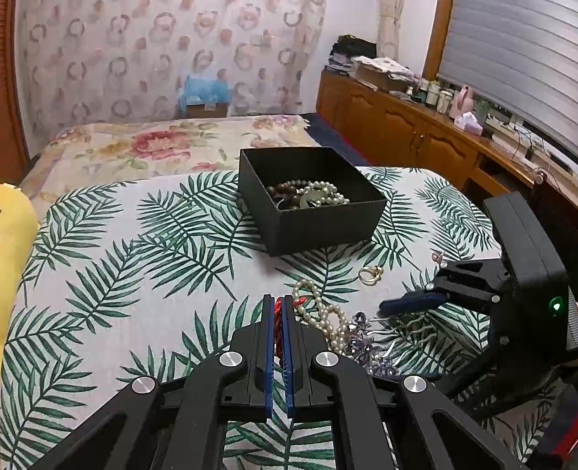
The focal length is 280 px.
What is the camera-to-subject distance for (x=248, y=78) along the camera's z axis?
6.270ft

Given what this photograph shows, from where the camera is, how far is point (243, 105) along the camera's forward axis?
2036 millimetres

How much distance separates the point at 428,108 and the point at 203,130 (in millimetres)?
1433

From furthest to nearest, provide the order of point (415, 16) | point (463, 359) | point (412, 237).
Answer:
point (415, 16) > point (412, 237) > point (463, 359)

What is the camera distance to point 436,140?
1.34 metres

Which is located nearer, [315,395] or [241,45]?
[315,395]

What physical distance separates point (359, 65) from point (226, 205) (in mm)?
1919

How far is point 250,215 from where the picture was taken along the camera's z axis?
32.1 cm

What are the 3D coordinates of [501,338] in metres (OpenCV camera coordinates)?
(0.150, 0.072, 0.146)

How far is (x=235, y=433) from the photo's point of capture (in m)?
0.15

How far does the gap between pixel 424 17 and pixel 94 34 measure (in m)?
2.38

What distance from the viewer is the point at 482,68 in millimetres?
1296

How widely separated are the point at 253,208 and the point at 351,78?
2038 millimetres

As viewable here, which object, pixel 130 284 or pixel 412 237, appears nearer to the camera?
pixel 130 284

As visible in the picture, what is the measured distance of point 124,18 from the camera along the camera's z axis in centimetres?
121.8

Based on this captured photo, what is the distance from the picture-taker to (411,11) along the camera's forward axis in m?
1.54

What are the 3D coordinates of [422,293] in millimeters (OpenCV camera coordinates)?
(118, 51, 225)

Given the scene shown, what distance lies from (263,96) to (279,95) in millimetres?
135

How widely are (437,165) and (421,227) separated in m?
1.25

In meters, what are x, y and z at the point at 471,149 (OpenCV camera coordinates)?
(0.930, -0.428, 1.161)

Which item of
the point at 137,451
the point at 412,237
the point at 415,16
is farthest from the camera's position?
the point at 415,16

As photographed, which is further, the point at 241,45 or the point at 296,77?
the point at 296,77

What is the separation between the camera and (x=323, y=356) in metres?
0.08
